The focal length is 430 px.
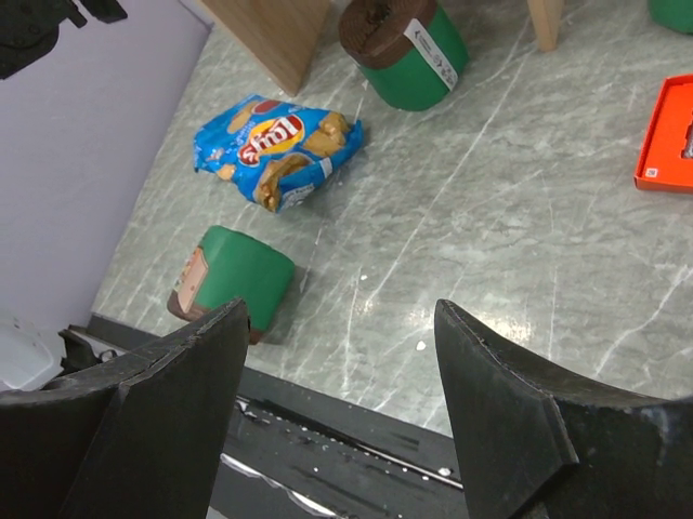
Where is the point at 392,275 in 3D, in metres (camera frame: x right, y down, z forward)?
(0.041, 0.019, 0.465)

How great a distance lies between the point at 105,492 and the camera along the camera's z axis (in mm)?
69

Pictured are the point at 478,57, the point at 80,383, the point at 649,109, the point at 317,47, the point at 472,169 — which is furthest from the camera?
the point at 317,47

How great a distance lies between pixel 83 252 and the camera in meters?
0.805

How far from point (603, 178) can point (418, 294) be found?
20.2 cm

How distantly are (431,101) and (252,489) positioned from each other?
1.600 ft

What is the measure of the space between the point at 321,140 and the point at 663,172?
361mm

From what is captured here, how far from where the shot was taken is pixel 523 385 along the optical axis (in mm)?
75

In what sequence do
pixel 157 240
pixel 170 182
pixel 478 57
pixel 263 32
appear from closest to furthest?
pixel 478 57 → pixel 263 32 → pixel 157 240 → pixel 170 182

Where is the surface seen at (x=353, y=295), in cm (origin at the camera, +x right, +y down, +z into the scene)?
(-0.1, 4.3, 48.2)

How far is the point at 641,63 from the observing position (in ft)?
1.312

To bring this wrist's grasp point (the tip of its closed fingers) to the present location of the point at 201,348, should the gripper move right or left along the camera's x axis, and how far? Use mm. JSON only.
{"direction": "left", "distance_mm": 33}

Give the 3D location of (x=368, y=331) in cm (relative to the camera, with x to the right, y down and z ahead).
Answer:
(1.5, 7.9, 45.6)

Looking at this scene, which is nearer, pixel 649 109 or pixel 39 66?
pixel 649 109

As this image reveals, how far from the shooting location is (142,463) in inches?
3.05

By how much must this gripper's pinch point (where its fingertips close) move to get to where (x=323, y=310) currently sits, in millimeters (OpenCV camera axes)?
(-32, 44, 349)

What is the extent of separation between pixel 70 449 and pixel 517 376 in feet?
0.242

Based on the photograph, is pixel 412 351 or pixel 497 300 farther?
pixel 412 351

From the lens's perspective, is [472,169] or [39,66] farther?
[39,66]

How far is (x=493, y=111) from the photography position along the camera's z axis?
0.470 meters

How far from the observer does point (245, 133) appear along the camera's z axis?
2.042 ft

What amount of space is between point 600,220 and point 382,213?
0.742ft

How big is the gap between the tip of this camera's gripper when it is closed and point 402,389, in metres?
0.289

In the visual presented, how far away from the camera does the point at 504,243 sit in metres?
0.409

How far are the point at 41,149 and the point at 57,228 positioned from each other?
0.140 meters

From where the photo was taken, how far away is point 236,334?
134 mm

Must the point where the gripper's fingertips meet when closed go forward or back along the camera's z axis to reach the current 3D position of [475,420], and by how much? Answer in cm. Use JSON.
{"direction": "back", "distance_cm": 5.1}
